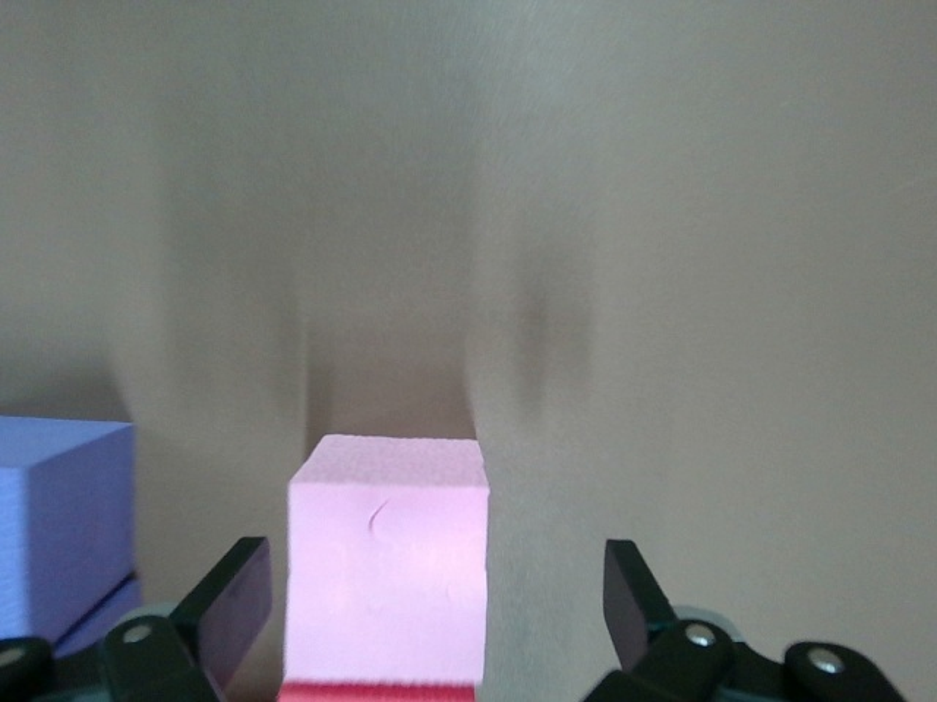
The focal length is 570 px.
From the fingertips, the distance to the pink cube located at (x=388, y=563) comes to 2 cm.
